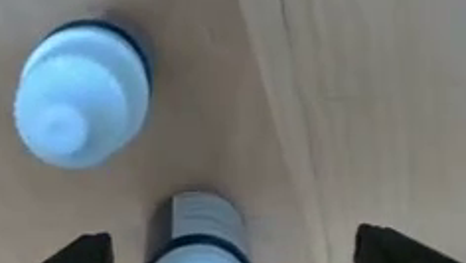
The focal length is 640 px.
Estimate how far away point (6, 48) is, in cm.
11.5
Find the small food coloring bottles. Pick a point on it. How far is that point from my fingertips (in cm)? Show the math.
Where the fingertips would meet: pixel (230, 245), depth: about 11.0 cm
Small food coloring bottles: pixel (83, 95), depth: about 7.5 cm
Ahead = object depth - fingertip depth = 7.5 - 11.0 = -3.5 cm
Right of the fingertips: about -2.0 cm
Down from the fingertips: about -2.3 cm
Distance = sqrt(ahead^2 + right^2 + down^2) = sqrt((-3.5)^2 + (-2.0)^2 + (-2.3)^2) = 4.6 cm
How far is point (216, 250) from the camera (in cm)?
9.7
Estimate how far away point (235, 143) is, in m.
0.119
